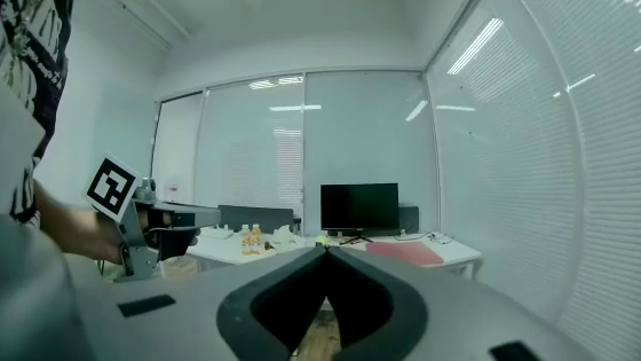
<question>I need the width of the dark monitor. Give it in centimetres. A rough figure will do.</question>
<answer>about 35 centimeters</answer>
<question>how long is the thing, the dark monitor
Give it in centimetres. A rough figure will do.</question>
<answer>about 62 centimeters</answer>
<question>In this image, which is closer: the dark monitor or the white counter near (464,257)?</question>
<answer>the white counter</answer>
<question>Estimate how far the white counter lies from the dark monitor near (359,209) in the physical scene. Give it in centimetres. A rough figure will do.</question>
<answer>about 80 centimeters</answer>
